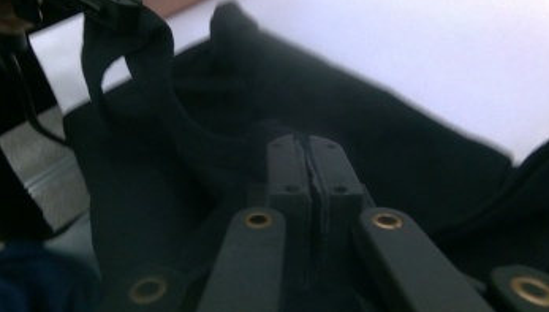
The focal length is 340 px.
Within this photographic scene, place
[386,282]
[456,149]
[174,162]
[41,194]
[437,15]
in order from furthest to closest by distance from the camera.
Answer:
[41,194] > [437,15] > [174,162] > [456,149] > [386,282]

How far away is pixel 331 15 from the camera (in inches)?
14.28

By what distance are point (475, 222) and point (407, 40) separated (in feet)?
0.634

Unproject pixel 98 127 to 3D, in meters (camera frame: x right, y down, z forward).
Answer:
(-0.151, -0.025, 0.292)

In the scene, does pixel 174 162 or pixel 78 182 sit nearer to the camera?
pixel 174 162

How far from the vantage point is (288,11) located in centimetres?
38.3

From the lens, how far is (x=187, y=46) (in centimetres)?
36.9

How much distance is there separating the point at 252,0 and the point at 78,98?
9.02 inches

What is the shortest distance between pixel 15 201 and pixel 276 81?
15.74 inches

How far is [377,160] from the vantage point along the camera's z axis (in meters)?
0.231

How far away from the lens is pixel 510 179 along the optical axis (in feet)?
0.612

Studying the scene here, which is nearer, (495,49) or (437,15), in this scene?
(495,49)

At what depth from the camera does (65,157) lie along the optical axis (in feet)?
4.397

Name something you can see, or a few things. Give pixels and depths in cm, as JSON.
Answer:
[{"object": "black strap", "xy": [136, 56], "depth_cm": 23.2}]

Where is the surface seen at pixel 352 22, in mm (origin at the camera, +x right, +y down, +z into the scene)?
(79, -136, 346)

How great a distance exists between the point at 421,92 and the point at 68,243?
14.64 inches

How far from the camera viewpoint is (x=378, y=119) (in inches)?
9.65

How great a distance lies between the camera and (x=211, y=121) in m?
0.284
